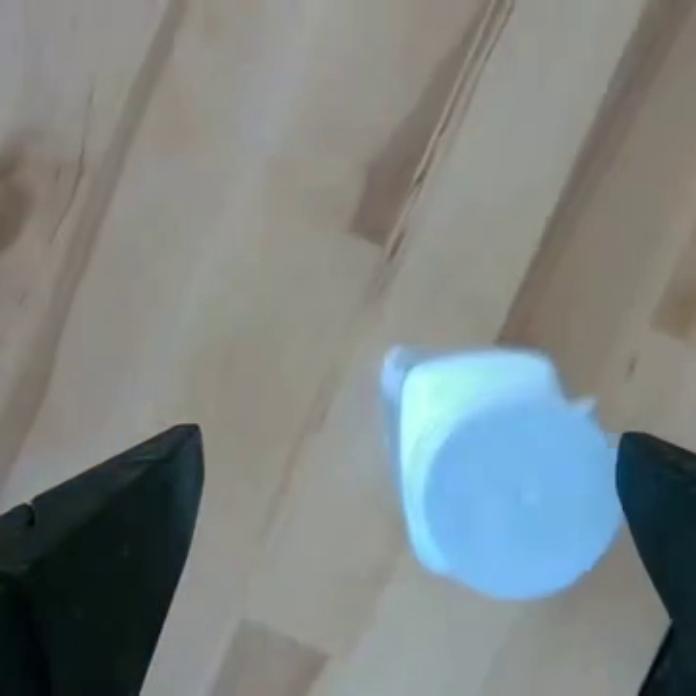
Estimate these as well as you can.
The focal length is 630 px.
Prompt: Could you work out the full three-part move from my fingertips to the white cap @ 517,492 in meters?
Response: 0.019m to the right, 0.010m down, 0.007m forward

